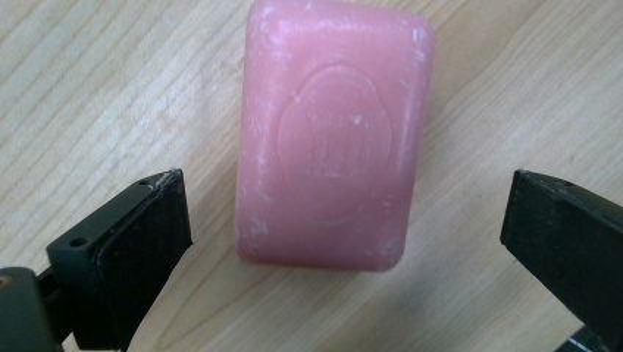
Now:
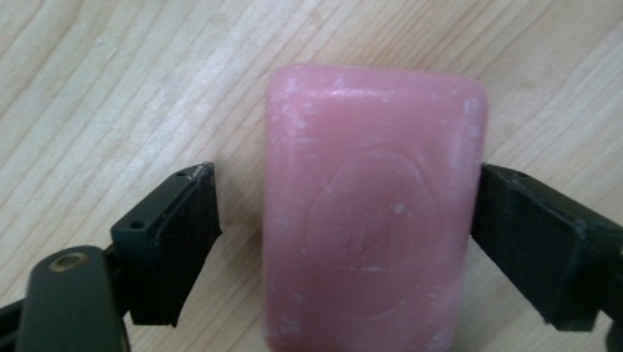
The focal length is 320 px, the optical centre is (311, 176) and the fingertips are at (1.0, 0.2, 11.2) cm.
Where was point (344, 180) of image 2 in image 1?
[311, 91]
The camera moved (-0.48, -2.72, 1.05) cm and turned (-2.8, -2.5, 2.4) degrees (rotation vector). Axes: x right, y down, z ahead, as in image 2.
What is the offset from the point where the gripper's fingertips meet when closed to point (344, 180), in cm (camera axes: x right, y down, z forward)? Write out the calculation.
Same point in image 1: (311, 91)
Lens distortion: small
With the camera's turn undone = (311, 91) rotated by (2.8, 2.5, -2.4) degrees = (321, 74)
Disparity in y = 74 - 180 = -106 px
Pixels from centre = 74 - 176 = -102 px
Depth = (focal length * move down - pixels from centre * move ahead) / disparity = (320 * (-2.72) - (-102) * 1.05) / (-106) = (-870.4 - (-107.1)) / (-106) = -763.3 / (-106) = 7.2 cm
Right of the camera = (x - centre x) * depth / focal length = (344 - 311) * 7.2 / 320 = 0.7 cm
Down from the camera = (y - centre y) * depth / focal length = (180 - 176) * 7.2 / 320 = 0.1 cm
Offset = (right, down, depth) - fingertips = (0.7, 0.1, 7.2) - (1.0, 0.2, 11.2) = (-0.3, -0.1, -4.0) cm
Between the fingers? maybe
